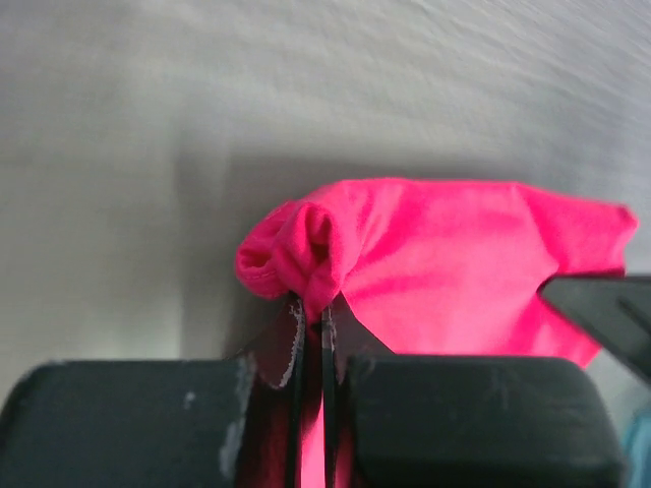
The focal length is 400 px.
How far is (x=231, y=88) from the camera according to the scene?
144 millimetres

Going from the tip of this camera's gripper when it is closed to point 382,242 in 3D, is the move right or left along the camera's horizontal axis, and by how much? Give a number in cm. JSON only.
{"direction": "right", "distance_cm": 2.7}

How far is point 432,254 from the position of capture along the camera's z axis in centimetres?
17.6

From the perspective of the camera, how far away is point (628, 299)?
0.200m

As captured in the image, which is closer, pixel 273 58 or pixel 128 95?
pixel 128 95

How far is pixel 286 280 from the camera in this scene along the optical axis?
131 millimetres

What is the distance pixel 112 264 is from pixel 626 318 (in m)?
0.237

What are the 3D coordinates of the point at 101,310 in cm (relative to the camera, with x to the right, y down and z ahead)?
(-7.8, 2.2, 13.7)

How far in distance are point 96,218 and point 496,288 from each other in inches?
6.96

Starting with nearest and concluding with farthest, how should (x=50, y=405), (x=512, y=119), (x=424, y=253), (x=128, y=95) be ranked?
(x=50, y=405) → (x=128, y=95) → (x=424, y=253) → (x=512, y=119)

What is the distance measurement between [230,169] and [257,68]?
0.039m

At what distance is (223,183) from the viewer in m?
0.150

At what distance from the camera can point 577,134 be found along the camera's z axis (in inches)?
10.81

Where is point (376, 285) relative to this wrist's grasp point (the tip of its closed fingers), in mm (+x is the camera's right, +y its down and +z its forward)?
(24, -2, 18)

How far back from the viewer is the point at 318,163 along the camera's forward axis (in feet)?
0.558

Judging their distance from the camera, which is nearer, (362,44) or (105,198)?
(105,198)

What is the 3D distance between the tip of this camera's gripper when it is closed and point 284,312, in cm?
3.7

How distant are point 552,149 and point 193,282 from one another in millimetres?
241

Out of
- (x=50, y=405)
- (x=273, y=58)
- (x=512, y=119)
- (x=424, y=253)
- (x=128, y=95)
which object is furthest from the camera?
(x=512, y=119)

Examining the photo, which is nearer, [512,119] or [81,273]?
[81,273]

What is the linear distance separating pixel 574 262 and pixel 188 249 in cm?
19.1

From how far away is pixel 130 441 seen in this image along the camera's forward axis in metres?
0.029

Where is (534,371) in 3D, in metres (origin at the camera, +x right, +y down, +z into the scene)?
(0.017, 0.011, 0.033)

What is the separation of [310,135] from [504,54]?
0.131m

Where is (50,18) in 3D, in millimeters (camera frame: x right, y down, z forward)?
(-79, -65, 113)

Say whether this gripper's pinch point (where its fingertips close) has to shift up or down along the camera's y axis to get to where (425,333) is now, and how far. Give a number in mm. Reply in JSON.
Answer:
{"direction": "down", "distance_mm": 22}

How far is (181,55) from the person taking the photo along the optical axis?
0.133 metres
